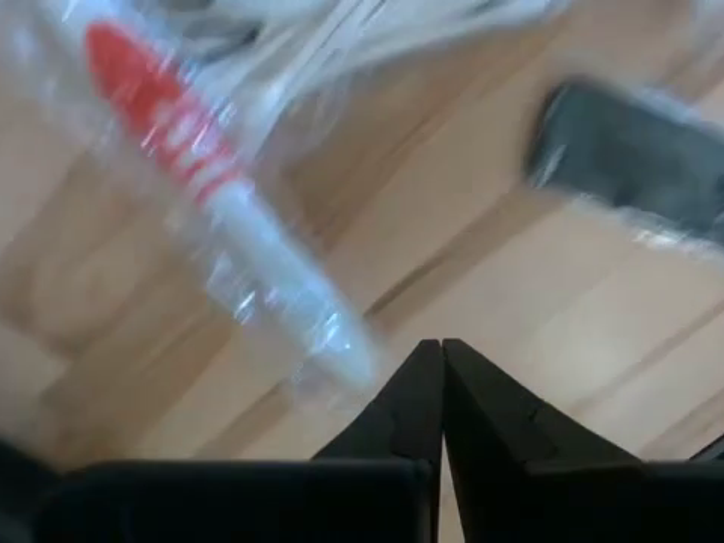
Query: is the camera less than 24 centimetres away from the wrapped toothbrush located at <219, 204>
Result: Yes.
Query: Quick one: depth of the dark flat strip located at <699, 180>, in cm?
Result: 13.6
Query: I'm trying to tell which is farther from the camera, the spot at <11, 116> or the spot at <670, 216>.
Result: spot at <670, 216>
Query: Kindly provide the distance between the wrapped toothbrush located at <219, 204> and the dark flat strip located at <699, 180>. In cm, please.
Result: 13.5
